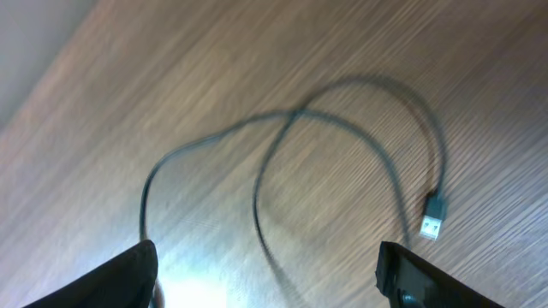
Give me the fingertip distance to the silver-tipped plug at (434, 217). Answer in metres.
That's about 0.171 m.
Determine the displacement, expressed in the gripper frame, that brings the fingertips to the pale strip at (31, 34). Answer in metres.
The fingertips need to go 0.265 m to the left, 0.064 m up and 0.254 m forward.
